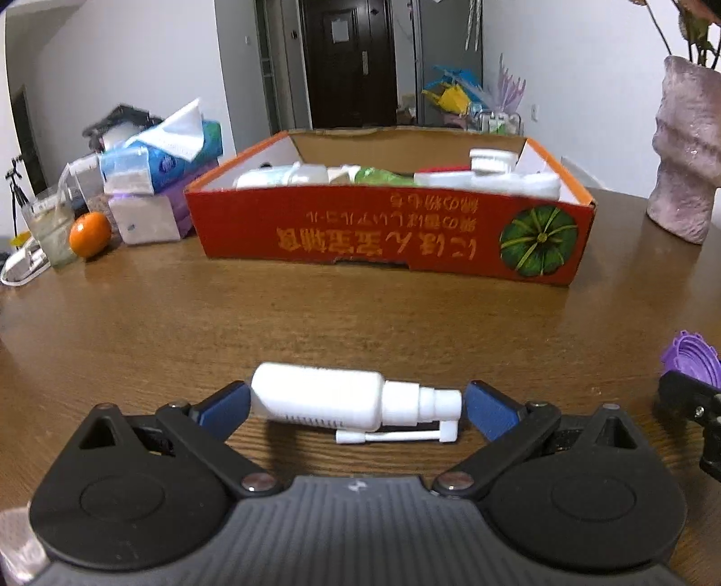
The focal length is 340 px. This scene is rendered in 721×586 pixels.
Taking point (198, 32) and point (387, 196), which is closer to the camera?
point (387, 196)

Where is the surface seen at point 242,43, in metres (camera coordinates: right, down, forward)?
(-1.009, -2.218, 2.141)

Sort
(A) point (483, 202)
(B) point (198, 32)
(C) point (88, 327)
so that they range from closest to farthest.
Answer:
(A) point (483, 202), (C) point (88, 327), (B) point (198, 32)

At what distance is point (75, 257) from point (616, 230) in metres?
0.71

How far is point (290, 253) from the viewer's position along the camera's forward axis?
0.890ft

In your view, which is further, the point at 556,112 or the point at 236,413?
the point at 556,112

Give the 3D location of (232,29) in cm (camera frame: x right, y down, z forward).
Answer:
(-103.2, -221.3, 193.0)

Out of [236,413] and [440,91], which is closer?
[236,413]

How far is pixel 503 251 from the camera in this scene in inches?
8.83

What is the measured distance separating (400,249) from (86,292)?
33.1 centimetres

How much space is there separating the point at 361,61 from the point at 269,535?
469.6 cm

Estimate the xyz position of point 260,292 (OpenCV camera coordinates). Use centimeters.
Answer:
(-7.5, -0.7, 25.0)

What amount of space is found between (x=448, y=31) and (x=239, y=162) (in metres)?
2.72

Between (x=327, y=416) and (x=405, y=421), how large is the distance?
35 millimetres

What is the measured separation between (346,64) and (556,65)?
3.46 meters

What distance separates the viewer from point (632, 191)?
68.8 centimetres

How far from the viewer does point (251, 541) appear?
42 mm

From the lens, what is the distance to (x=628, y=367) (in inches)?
6.42

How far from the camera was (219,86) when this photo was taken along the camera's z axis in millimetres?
2014

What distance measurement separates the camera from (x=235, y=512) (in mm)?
48

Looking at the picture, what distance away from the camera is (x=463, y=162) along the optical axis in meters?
0.39

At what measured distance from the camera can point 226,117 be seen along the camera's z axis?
2.18 meters

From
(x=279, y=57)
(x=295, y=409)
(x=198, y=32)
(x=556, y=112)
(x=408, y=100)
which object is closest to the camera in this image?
(x=295, y=409)
